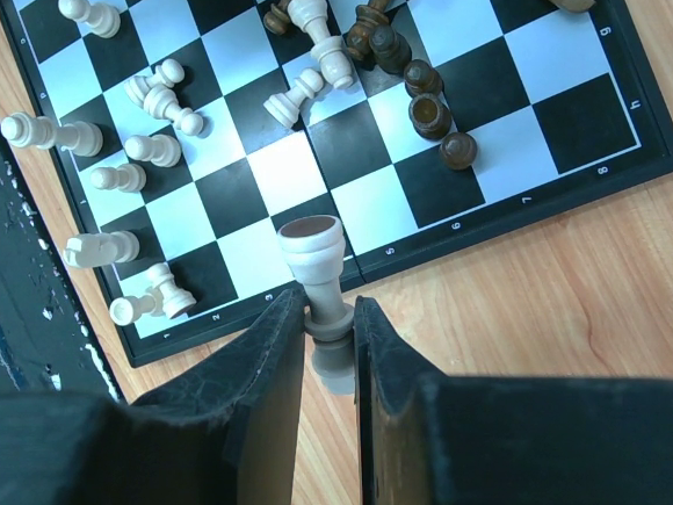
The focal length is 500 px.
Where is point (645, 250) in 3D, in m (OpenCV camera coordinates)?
(0.135, -0.001, 0.213)

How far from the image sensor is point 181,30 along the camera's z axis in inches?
9.68

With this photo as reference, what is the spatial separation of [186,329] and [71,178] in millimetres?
105

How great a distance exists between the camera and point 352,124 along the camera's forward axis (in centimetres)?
22.7

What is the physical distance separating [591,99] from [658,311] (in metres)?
0.10

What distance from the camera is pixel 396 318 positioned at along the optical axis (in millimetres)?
247

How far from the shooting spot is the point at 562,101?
202 millimetres

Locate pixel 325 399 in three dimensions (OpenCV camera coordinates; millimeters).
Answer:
(-6, 77, 263)

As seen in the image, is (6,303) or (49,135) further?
(6,303)

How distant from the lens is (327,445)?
26.5cm

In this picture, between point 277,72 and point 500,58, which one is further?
point 277,72

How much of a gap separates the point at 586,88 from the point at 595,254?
0.237 feet

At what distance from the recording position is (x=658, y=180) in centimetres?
20.9

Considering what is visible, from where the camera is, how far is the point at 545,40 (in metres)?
0.20

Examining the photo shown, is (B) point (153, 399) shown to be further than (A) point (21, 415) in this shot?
Yes

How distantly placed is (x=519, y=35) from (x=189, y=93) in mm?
156

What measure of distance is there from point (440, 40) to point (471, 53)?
15 mm

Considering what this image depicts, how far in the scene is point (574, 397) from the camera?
0.03 meters

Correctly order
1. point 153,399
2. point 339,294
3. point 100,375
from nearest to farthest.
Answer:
point 153,399 < point 339,294 < point 100,375

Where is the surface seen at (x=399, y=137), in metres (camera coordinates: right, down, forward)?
(0.028, -0.051, 0.222)

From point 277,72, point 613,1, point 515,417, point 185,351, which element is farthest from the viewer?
point 185,351

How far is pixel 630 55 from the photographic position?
0.19 metres
